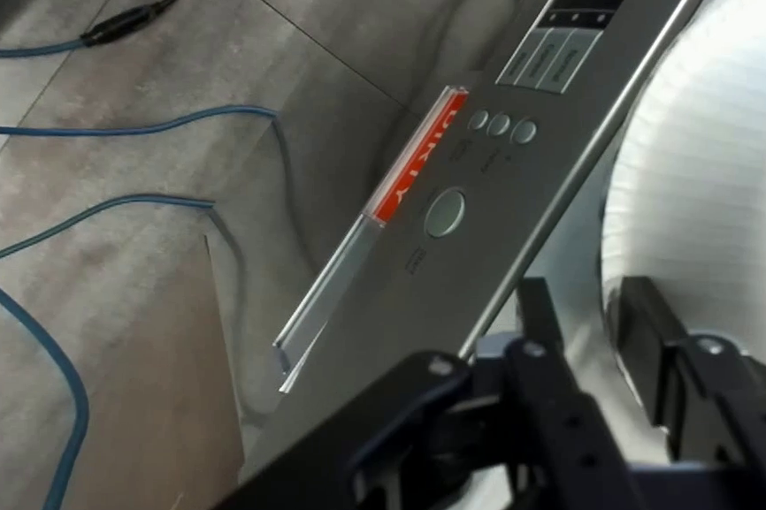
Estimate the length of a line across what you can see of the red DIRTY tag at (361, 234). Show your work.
True span ≈ 16.5 cm
Endpoints: (280, 368), (451, 86)
Span in pixels = √((451 − 280)² + (368 − 86)²) = 330 px
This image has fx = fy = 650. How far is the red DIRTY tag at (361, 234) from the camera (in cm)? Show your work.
Distance from the camera = focal length × true span ÷ span in pixels = 650 × 16.5 ÷ 330 = 32.5 cm
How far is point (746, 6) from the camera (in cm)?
15.9
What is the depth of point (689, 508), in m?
0.088
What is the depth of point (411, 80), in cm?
100.8
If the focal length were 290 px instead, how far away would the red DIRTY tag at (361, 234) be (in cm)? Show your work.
Distance from the camera = focal length × true span ÷ span in pixels = 290 × 16.5 ÷ 330 = 14.5 cm
